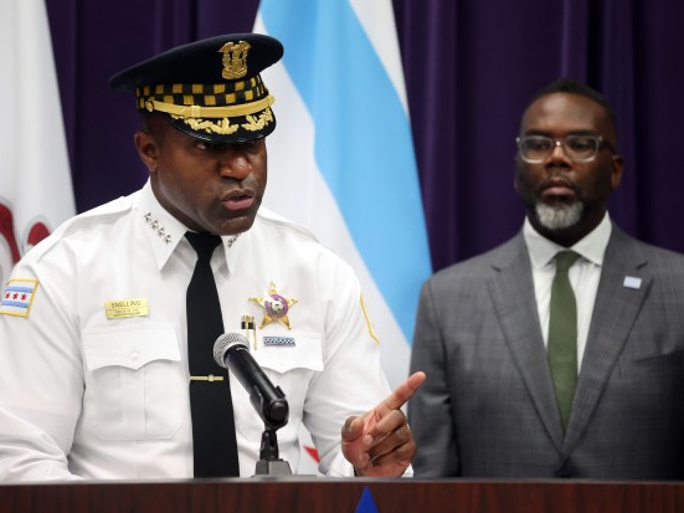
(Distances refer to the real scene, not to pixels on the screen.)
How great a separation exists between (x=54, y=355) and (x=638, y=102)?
128 inches

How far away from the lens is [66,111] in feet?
23.2

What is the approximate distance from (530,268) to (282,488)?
11.9ft

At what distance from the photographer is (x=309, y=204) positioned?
22.2 ft

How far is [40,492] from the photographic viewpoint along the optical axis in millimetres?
2826

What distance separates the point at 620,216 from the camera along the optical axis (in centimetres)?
719

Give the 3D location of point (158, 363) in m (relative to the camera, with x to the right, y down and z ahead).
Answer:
(-0.33, 0.19, 4.44)

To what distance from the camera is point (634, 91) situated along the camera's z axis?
724 centimetres

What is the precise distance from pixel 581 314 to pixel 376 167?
0.90m

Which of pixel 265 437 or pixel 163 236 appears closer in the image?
pixel 265 437

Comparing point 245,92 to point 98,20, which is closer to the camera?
point 245,92

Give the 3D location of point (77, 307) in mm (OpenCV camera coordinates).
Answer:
(-487, 94, 4492)

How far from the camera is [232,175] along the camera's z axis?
4.46m

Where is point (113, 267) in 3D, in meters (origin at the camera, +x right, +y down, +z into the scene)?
(-0.43, 0.02, 4.59)

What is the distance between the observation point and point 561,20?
7286 millimetres

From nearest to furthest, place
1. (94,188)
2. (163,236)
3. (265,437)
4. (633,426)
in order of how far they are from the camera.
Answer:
(265,437) → (163,236) → (633,426) → (94,188)

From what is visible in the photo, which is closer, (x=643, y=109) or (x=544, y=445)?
(x=544, y=445)

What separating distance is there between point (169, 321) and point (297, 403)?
0.31m

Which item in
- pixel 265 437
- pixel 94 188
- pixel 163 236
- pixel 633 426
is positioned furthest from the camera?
pixel 94 188

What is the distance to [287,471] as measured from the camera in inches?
131

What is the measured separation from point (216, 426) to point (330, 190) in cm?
247

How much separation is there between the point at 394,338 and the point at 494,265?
403 millimetres

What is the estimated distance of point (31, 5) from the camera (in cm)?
667
